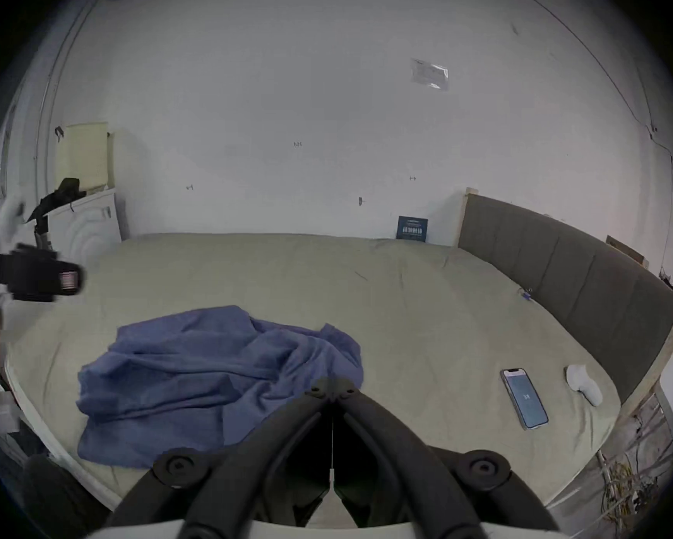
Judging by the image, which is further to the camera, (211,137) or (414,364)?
(211,137)

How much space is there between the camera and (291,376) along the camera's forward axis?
301 mm

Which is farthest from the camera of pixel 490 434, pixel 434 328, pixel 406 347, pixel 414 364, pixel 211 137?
pixel 211 137

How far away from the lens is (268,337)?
355mm

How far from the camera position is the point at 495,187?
108.2 cm

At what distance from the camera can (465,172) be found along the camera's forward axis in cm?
105.4

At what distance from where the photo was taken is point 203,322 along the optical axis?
1.344 feet

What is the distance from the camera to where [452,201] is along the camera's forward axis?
1.125 meters

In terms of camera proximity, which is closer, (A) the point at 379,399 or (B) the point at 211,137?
(A) the point at 379,399

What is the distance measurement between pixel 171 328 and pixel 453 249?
1.183 m

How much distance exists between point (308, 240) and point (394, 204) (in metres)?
0.509

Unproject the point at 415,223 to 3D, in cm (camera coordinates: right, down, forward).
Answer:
(44.6, -26.3, 117.7)

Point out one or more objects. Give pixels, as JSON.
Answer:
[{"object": "phone", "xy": [524, 397]}, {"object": "headboard", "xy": [567, 260]}]

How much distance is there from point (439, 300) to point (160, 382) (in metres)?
0.659

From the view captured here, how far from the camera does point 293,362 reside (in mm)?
320

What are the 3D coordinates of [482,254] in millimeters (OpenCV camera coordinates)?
(682, -78, 886)

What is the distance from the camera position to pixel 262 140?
971 millimetres

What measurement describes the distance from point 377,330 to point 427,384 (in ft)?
0.521
